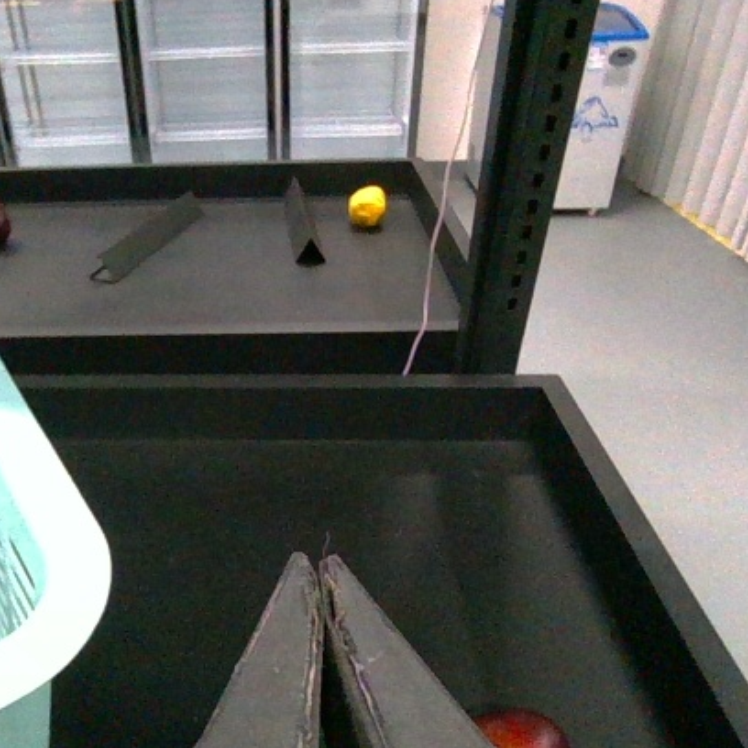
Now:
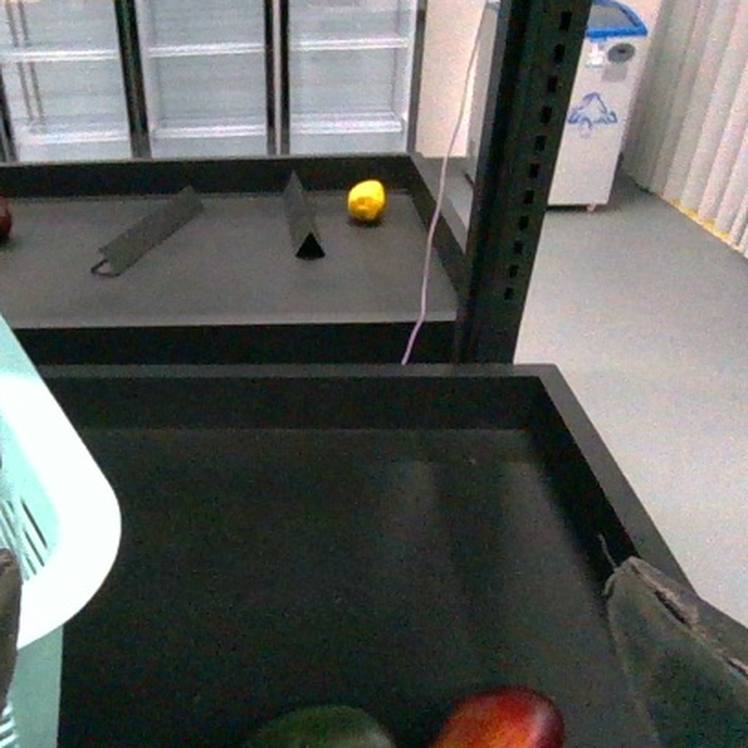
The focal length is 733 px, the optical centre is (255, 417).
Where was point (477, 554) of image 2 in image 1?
[481, 569]
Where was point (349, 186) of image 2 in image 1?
[350, 191]
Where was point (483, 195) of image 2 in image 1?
[486, 203]
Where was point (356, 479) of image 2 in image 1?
[358, 491]
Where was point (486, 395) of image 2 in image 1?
[489, 406]
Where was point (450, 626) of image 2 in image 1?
[453, 643]
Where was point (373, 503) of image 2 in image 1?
[375, 516]
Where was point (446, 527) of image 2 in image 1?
[449, 541]
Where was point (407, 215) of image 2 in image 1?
[409, 221]
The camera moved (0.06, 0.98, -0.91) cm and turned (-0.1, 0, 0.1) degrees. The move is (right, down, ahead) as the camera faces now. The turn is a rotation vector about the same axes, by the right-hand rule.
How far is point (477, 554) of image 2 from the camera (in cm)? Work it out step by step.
In image 1: (481, 569)
Lens distortion: small
Corrected for the turn = (481, 569) rotated by (0.1, 0, -0.1) degrees = (481, 567)
Disparity in y = 567 - 554 = 13 px
Pixels from centre = 567 - 417 = 150 px
Depth = (focal length * move down - pixels from centre * move ahead) / disparity = (733 * 0.98 - 150 * (-0.91)) / 13 = (718.34 - (-136.5)) / 13 = 854.84 / 13 = 65.8 cm
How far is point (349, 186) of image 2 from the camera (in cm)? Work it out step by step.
In image 1: (350, 191)
Lens distortion: small
Corrected for the turn = (350, 191) rotated by (0.1, 0, -0.1) degrees = (350, 189)
Disparity in y = 189 - 186 = 3 px, too small to triangulate
Depth by eye ≈ 148.7 cm
